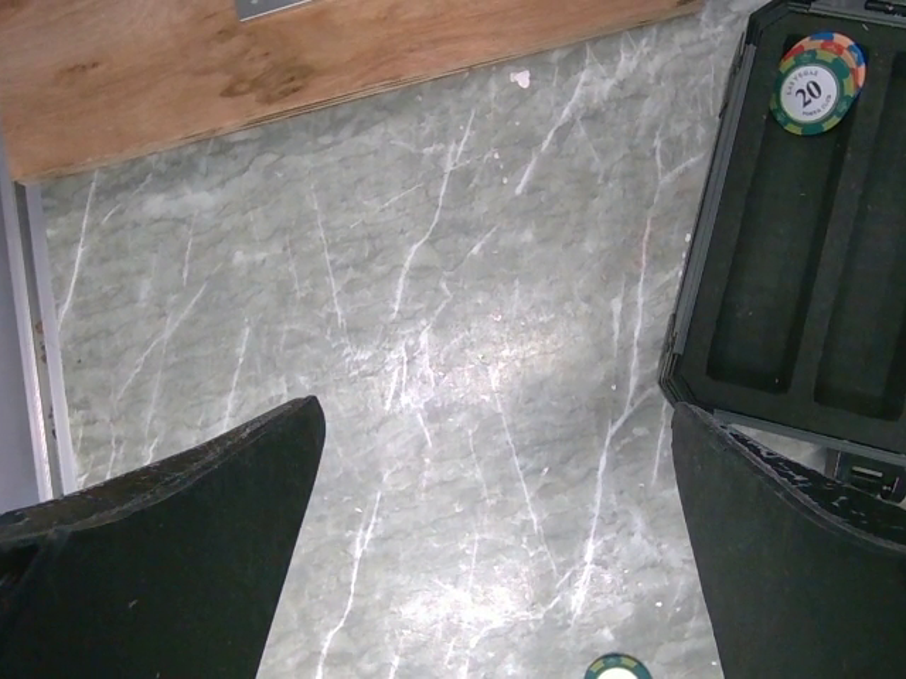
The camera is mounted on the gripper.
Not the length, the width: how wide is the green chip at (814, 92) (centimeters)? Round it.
Roughly 4 centimetres.
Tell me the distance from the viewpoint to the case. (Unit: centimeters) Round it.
Roughly 29 centimetres.
